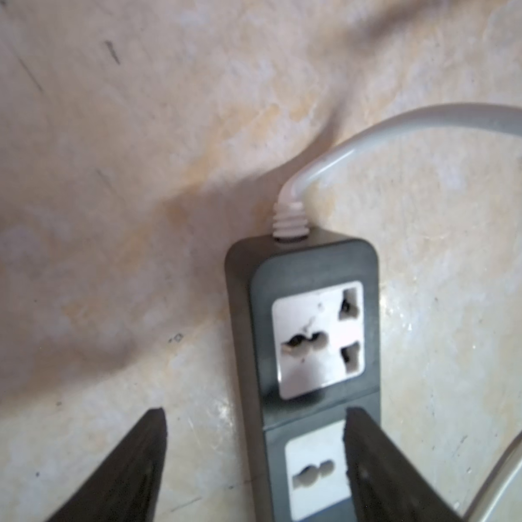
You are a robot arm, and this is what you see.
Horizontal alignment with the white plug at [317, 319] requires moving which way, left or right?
My answer: right.
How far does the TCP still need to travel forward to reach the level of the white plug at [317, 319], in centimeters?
1.5 cm.
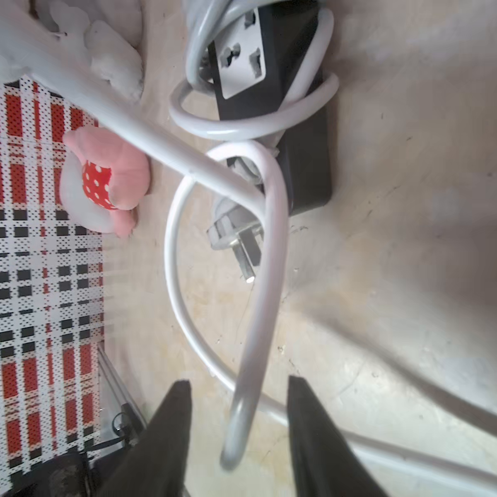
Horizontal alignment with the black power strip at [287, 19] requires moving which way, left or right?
My answer: right.
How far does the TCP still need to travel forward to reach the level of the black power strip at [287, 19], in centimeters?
8.3 cm.
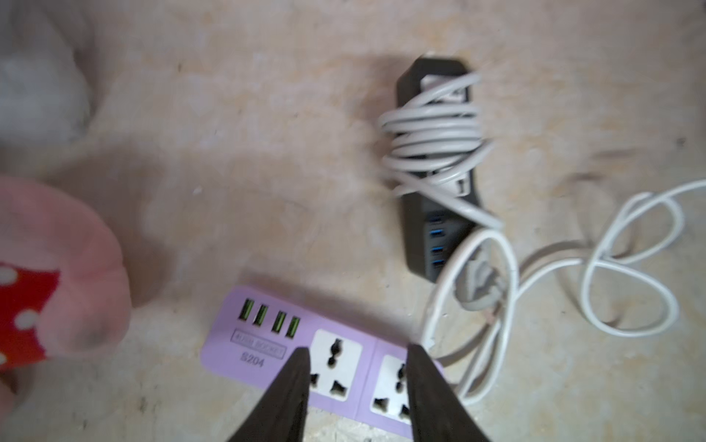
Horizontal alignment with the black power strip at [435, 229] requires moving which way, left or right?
My answer: right.
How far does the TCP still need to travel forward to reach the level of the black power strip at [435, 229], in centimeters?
10.2 cm.
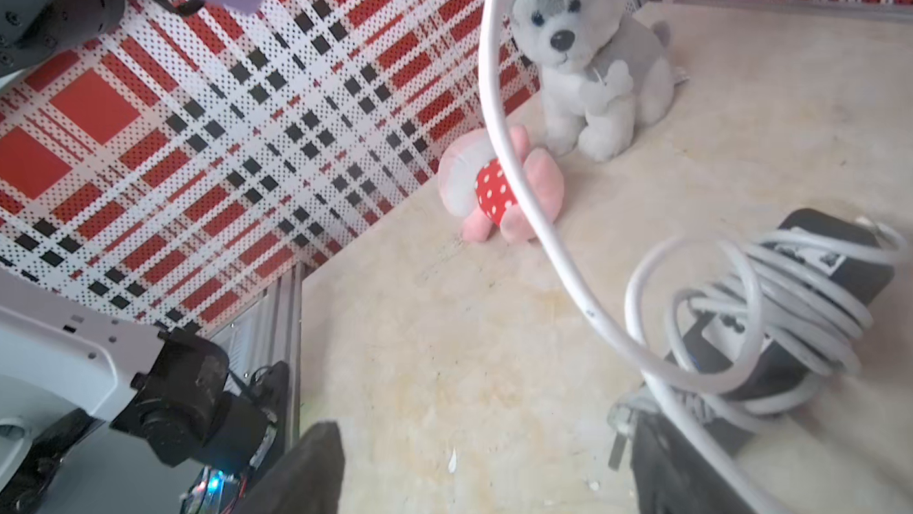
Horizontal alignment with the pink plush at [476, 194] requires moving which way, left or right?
My answer: left.
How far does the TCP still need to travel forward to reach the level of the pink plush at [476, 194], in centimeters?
38.9 cm.
